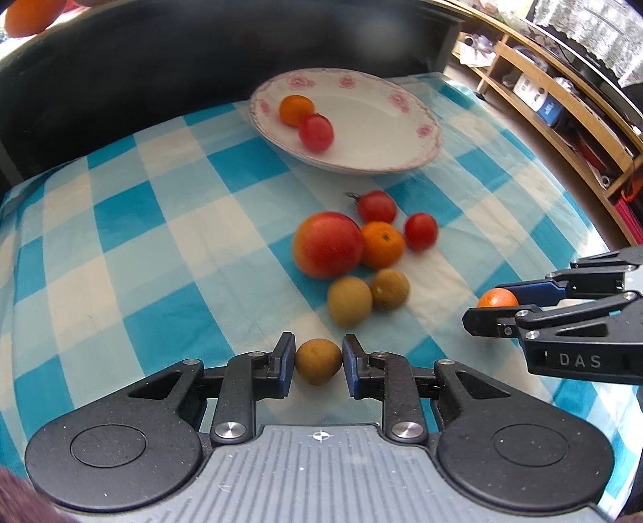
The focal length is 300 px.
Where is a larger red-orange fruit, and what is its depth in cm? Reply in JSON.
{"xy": [326, 242], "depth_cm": 16.7}
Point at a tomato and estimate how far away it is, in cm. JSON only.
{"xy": [316, 133], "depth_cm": 22.5}
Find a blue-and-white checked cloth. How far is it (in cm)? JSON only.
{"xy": [146, 255], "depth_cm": 18.1}
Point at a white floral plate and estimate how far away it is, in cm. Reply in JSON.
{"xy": [385, 131], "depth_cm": 27.0}
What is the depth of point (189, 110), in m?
0.262
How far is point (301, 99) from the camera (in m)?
0.238
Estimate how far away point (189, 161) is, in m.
0.229
